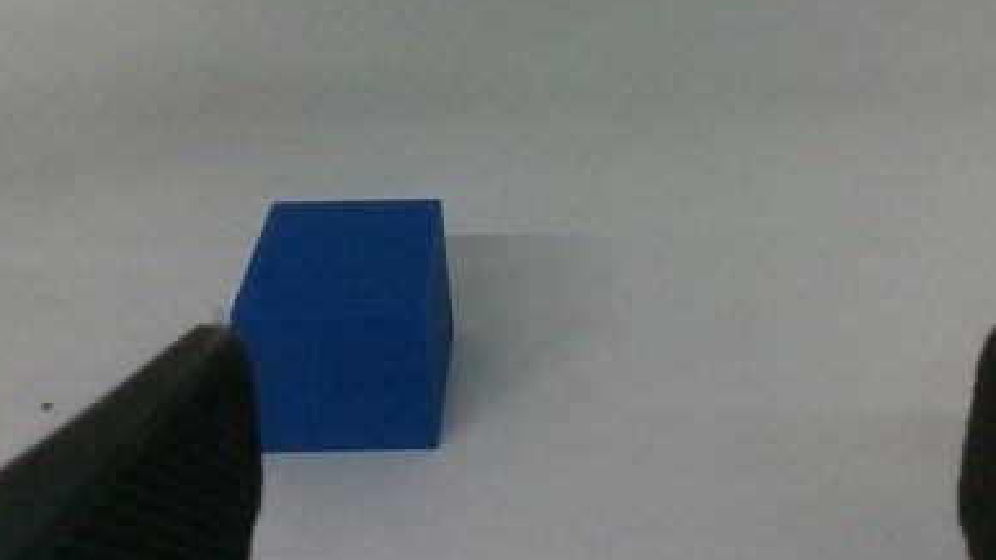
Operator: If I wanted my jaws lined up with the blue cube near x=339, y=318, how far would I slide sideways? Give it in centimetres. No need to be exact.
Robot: 6 cm left
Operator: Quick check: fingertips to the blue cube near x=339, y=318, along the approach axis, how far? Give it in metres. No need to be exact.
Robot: 0.15 m
